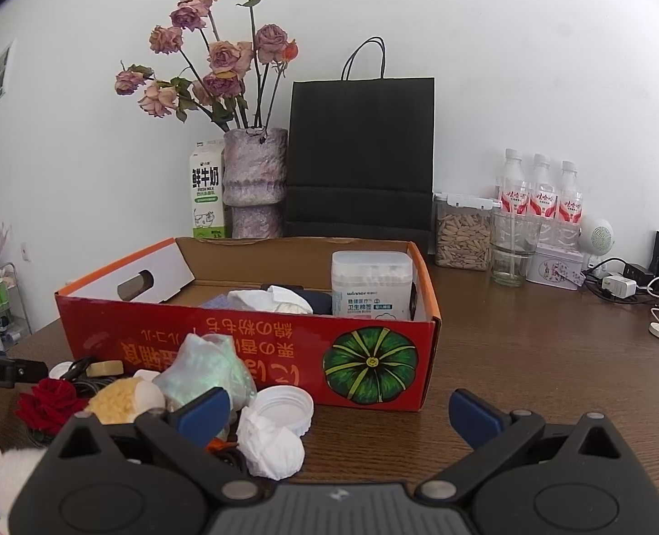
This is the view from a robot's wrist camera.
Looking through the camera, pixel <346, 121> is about 542 millimetres away.
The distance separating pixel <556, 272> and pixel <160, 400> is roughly 573 millimetres.
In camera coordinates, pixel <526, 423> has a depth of 72 millimetres.
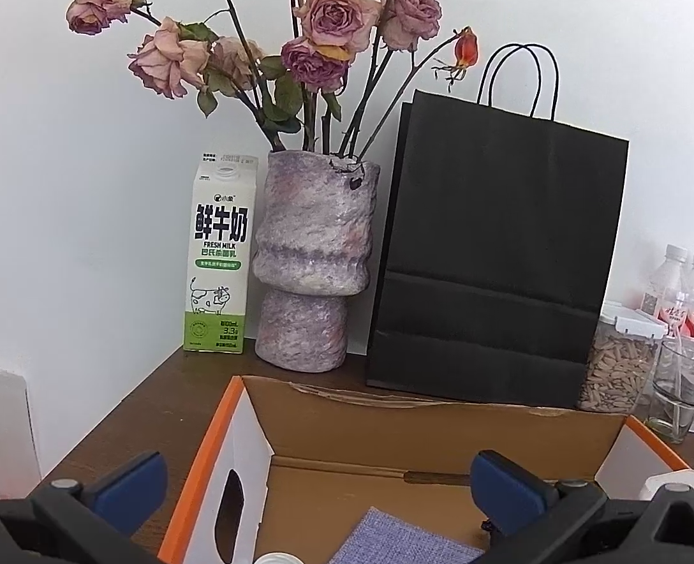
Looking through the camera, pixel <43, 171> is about 614 millimetres away.
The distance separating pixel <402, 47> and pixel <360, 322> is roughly 325 millimetres.
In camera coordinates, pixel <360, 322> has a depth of 584 millimetres.
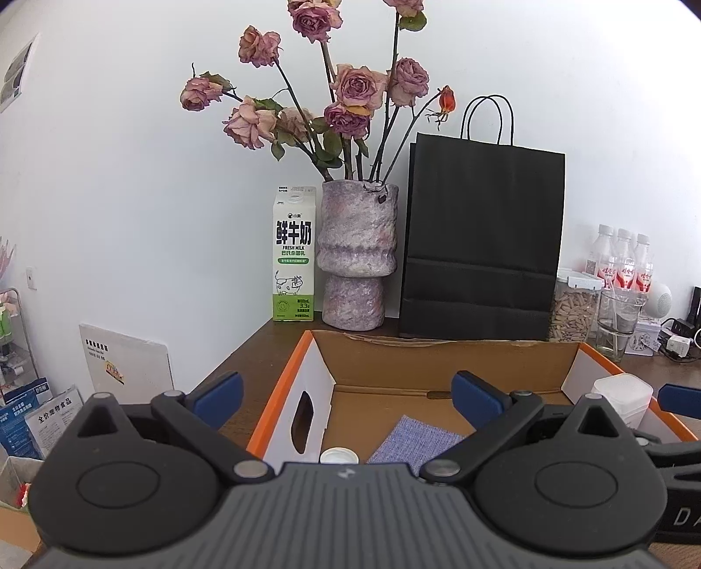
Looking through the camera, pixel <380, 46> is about 506 millimetres away.
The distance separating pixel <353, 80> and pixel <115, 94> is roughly 760 millimetres.
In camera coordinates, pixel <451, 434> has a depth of 267 millimetres.
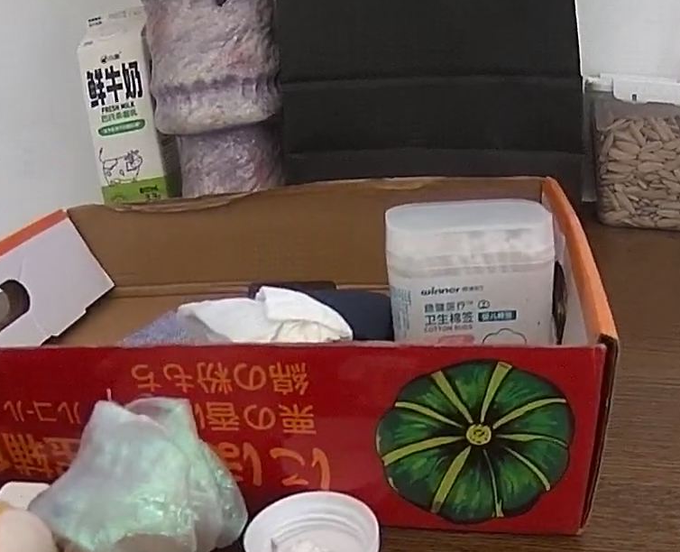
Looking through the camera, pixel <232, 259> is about 441 millimetres away.
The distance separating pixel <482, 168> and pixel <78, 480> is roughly 445 millimetres.
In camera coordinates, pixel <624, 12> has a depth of 561 millimetres.
